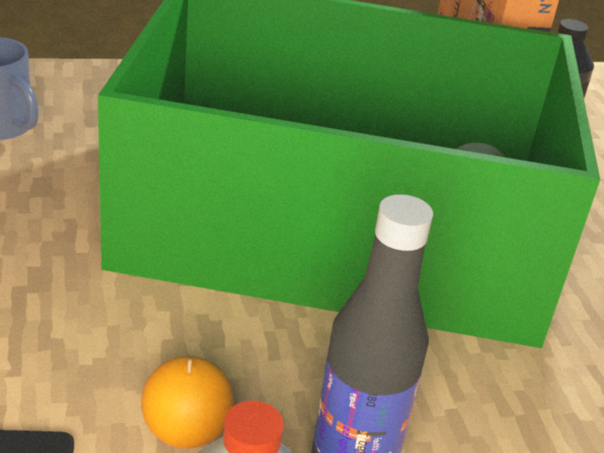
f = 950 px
As far as I can tell, the bottle at column 378, row 340 is 56 cm from the camera.
The mug at column 16, row 90 has a depth from the camera of 95 cm.
The distance from the camera to the spot at column 229, row 77 is 98 cm.
When the spot at column 577, row 369 and the spot at column 448, row 9 are compared by distance to the camera, the closer is the spot at column 577, row 369.
Seen from the camera, of the spot at column 165, row 128 and the spot at column 68, row 143 the further one is the spot at column 68, row 143.
Relative to the camera, the spot at column 566, row 241 sits at a depth of 73 cm.
